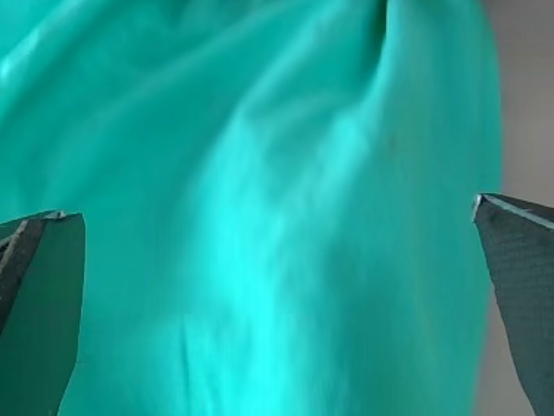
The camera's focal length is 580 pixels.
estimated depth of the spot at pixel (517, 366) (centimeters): 9.4
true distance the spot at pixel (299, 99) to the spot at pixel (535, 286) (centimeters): 11.9
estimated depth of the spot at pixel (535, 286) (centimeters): 8.8
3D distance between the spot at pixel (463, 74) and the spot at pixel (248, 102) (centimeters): 7.6
